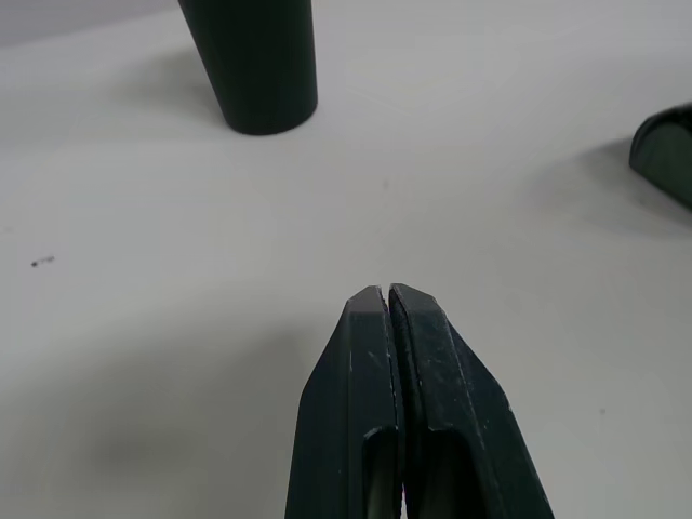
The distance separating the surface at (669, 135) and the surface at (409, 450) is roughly 8 inches.
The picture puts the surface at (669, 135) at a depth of 7 inches.
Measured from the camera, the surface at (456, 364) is 3 inches away.
